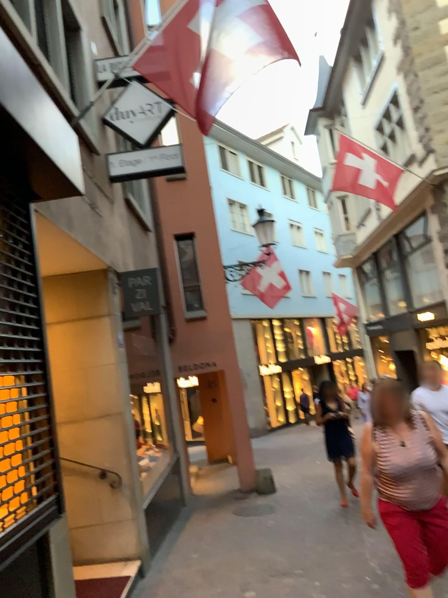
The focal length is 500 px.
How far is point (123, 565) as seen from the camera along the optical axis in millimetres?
4277

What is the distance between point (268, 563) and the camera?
4.58 meters

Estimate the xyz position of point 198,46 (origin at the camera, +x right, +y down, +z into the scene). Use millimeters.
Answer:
(-212, -2121, 4320)

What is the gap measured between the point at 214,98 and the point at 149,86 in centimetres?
94

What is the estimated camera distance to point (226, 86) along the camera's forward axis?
376 cm

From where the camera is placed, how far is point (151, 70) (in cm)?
443

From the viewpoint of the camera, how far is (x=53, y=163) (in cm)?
278

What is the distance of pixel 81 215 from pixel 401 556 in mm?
3486

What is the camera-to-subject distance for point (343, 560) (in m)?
4.37

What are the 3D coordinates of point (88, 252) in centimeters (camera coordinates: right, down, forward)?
(-120, -36, 448)

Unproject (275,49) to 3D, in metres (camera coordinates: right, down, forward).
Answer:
(0.41, -1.88, 3.87)

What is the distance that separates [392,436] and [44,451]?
2.06 m

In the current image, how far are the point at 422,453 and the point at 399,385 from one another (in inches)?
16.4

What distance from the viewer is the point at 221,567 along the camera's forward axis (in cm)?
465

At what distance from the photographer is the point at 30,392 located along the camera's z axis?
111 inches

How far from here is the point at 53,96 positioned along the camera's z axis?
3000mm
